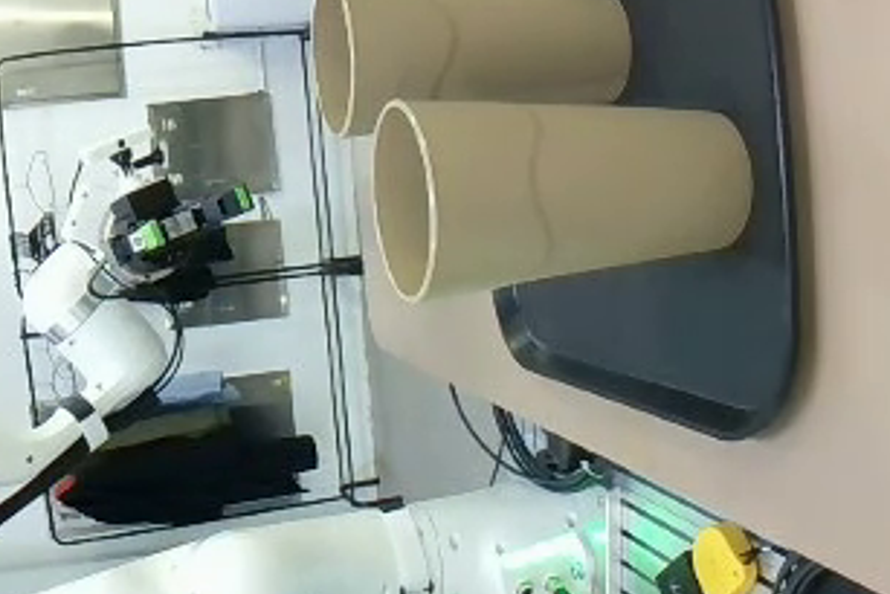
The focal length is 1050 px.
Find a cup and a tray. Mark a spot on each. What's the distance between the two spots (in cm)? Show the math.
Cup: pixel (395, 36), depth: about 47.8 cm
Tray: pixel (685, 340), depth: about 52.4 cm
Offset across the image: about 20.8 cm
Depth offset = 52.4 - 47.8 = 4.6 cm
Distance = sqrt(offset across the image^2 + depth offset^2) = sqrt(20.8^2 + 4.6^2) = 21.3 cm
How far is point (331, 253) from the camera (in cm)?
424.4
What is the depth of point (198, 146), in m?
4.146
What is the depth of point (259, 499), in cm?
413.8
